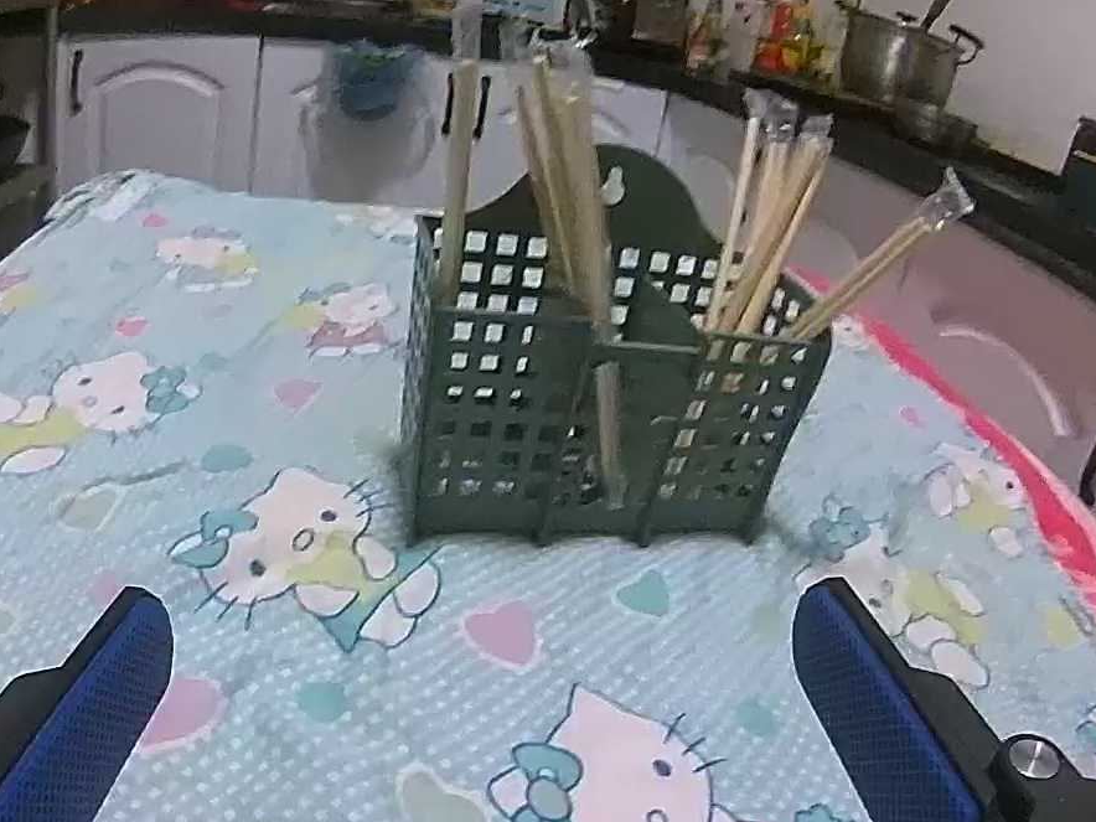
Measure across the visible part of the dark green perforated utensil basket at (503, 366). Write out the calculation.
Real size ~ 17.7 cm
Edges: (614, 534), (618, 146)
Size in pixels = sqrt((618 - 614)**2 + (534 - 146)**2) = 388 px
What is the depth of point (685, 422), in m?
0.317
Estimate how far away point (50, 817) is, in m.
0.067
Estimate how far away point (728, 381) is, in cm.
31.3
